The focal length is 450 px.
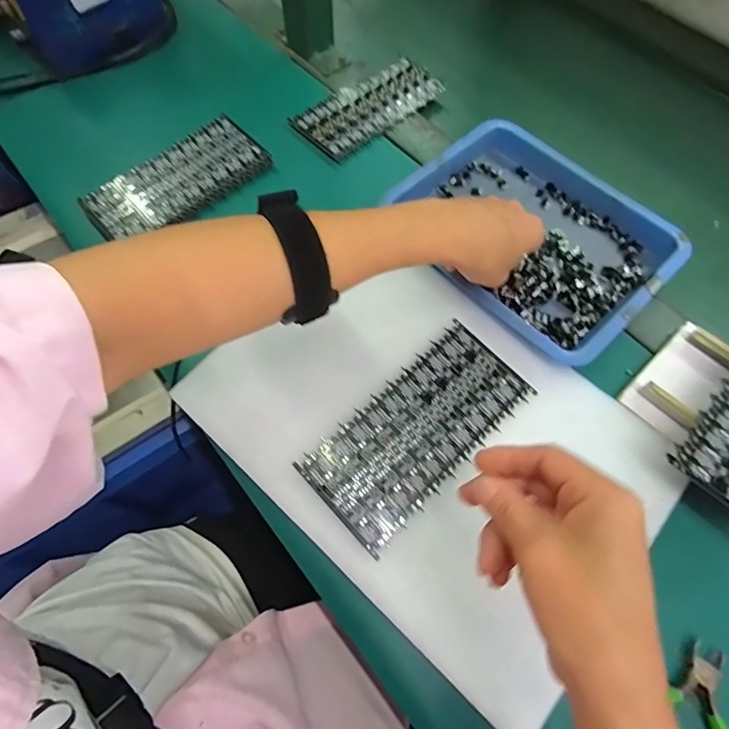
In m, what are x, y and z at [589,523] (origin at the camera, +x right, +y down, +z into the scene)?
(0.090, 0.064, 0.180)

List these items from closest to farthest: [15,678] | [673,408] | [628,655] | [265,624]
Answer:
[628,655] → [15,678] → [673,408] → [265,624]

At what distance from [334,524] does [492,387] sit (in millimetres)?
149

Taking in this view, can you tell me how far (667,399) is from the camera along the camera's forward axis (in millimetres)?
318

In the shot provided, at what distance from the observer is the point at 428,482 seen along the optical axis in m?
0.305

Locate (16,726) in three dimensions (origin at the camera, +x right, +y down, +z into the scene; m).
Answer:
(-0.136, 0.141, 0.175)

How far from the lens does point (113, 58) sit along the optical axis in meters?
0.519

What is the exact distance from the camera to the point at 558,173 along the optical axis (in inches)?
16.62

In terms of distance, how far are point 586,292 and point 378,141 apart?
0.839ft

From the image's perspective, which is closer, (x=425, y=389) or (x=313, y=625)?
(x=425, y=389)

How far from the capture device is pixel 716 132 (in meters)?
0.504

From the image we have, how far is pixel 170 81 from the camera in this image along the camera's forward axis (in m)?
0.571

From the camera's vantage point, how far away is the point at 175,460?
0.581 meters

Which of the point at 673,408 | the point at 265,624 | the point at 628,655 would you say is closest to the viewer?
the point at 628,655

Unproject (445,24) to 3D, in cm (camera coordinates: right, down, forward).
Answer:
(10.8, -45.3, 59.9)

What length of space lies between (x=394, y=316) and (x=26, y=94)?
50.4cm

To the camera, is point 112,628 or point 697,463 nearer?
point 697,463

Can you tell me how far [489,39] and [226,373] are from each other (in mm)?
581

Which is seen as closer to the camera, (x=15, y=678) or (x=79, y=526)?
(x=15, y=678)

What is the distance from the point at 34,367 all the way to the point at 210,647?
0.282 meters

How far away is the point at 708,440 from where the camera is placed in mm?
290

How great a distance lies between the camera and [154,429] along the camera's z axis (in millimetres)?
530

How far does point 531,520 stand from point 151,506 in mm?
526
